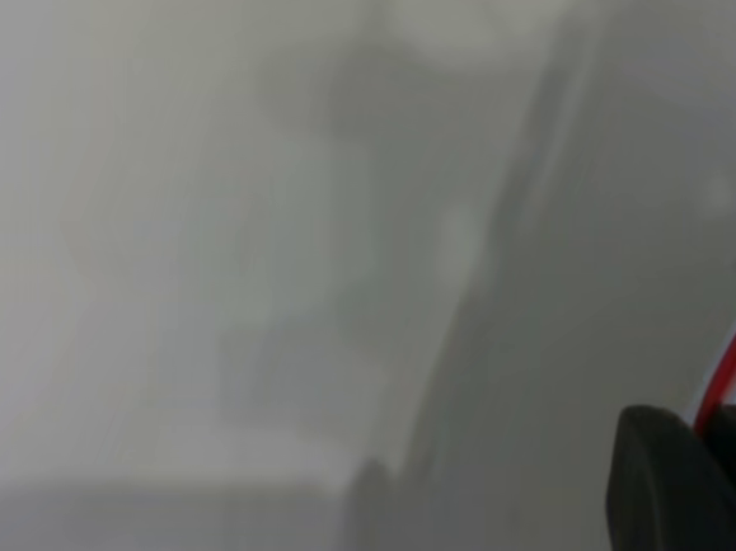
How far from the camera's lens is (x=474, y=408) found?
0.736ft

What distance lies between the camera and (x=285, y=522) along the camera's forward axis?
20.4cm

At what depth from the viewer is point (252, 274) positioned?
0.720 feet

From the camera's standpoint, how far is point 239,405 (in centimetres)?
20.9

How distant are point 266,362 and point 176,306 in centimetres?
2.9

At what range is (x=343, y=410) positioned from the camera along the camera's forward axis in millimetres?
215

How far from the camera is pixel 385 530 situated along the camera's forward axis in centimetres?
20.9

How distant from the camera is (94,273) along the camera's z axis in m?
0.210

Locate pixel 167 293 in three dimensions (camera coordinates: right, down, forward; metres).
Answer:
(-0.054, 0.005, 0.212)

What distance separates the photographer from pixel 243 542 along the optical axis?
200mm

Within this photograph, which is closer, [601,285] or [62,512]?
[62,512]

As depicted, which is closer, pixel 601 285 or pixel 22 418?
pixel 22 418

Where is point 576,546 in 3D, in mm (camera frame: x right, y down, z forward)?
(59, 77, 220)

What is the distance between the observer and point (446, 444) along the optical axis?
22.0 centimetres

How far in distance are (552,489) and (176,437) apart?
107mm

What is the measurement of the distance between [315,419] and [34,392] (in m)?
0.071

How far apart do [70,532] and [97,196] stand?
0.088 metres

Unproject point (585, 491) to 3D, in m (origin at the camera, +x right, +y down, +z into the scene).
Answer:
(0.063, 0.063, 0.225)

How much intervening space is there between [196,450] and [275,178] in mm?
80

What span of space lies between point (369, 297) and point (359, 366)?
2.0 centimetres
